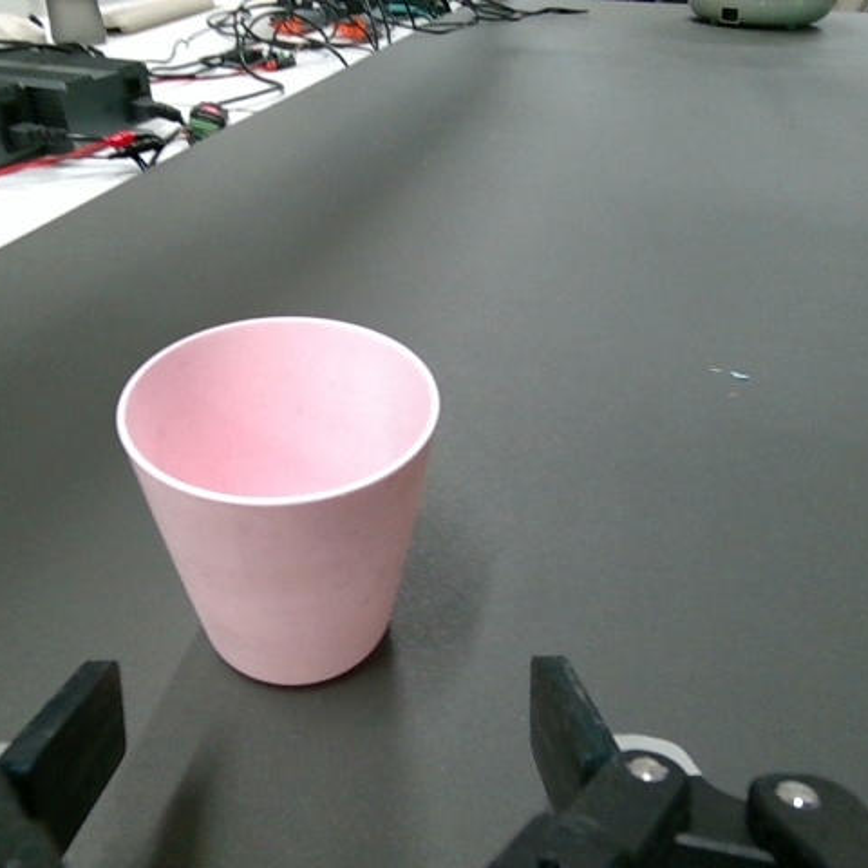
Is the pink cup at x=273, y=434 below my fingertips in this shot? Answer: no
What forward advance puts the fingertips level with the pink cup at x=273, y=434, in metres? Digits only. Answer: 0.049
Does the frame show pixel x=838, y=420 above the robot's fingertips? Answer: yes
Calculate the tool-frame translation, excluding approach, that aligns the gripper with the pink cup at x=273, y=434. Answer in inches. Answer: left by 0.8, then up by 2.4
